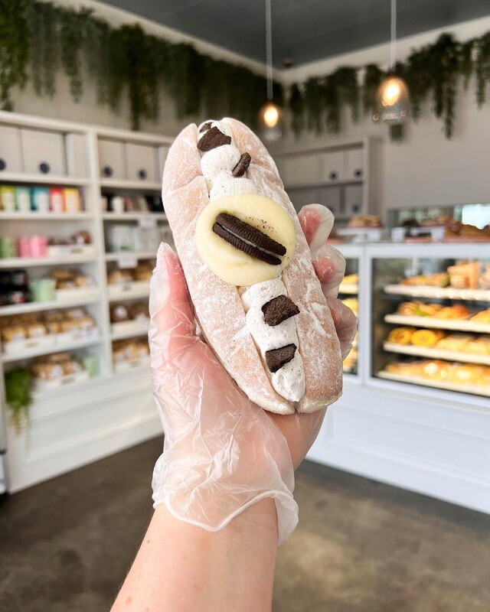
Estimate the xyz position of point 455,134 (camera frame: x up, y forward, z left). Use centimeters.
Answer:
(167, 462, -206)

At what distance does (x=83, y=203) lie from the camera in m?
3.68

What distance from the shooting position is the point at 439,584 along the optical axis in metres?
2.21

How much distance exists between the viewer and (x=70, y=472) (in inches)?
138

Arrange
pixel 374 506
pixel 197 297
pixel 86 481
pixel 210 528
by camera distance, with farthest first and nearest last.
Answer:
pixel 86 481 → pixel 374 506 → pixel 197 297 → pixel 210 528

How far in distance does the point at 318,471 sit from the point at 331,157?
3.41 m

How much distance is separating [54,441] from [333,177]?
3785 mm

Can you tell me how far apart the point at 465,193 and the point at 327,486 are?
3191 millimetres

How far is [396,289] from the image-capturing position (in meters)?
2.99

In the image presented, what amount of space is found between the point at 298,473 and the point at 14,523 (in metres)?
1.79

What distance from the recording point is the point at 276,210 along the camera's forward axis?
110 cm

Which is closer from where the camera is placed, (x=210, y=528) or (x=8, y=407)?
(x=210, y=528)

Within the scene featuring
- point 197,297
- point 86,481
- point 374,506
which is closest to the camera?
point 197,297

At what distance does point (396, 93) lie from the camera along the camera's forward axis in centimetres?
320

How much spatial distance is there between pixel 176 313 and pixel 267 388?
0.30 meters

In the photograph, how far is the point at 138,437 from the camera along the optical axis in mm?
3990

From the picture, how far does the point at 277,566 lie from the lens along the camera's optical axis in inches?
95.0

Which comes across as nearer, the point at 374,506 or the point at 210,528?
the point at 210,528

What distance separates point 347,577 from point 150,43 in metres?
4.32

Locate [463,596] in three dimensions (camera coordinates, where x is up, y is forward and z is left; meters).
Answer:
(-1.31, 2.14, -0.98)

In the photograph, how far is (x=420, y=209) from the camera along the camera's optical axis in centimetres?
401

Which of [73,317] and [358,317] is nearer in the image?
[358,317]

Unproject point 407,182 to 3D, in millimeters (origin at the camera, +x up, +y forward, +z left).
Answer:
(1295, 4973, -1704)
